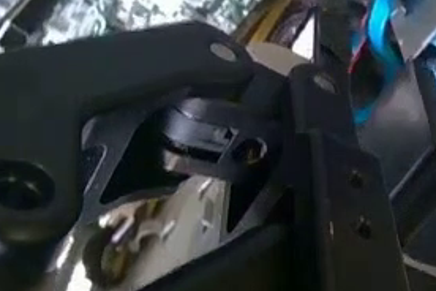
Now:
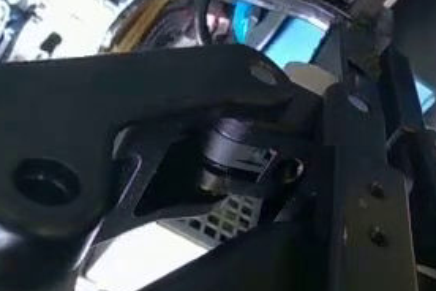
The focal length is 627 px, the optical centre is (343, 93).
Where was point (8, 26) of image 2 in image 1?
hidden
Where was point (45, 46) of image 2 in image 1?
hidden
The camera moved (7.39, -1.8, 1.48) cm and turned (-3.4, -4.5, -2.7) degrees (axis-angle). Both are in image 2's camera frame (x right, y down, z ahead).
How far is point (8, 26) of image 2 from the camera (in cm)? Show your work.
Same point in image 1: hidden, so can't triangulate
Depth ≈ 33.5 cm
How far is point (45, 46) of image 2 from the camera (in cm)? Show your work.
Same point in image 1: hidden, so can't triangulate
Depth ≈ 34.1 cm
